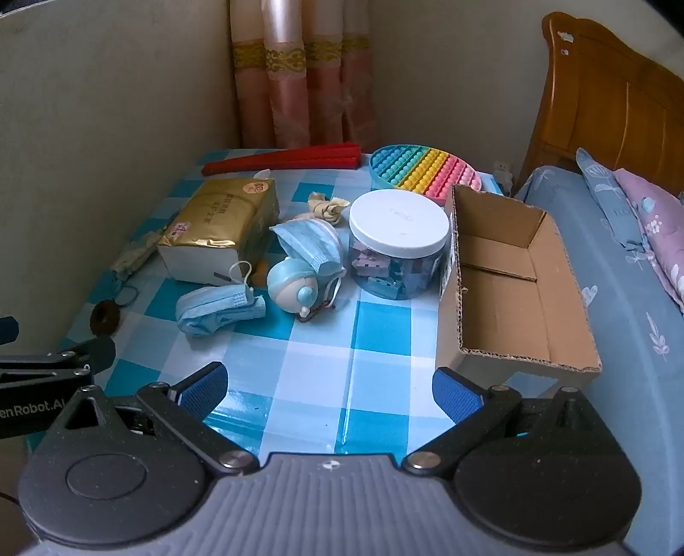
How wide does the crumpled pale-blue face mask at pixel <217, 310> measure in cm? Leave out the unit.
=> 3.7
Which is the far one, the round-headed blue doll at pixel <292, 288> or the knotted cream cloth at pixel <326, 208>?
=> knotted cream cloth
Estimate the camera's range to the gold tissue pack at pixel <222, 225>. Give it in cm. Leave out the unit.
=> 29.2
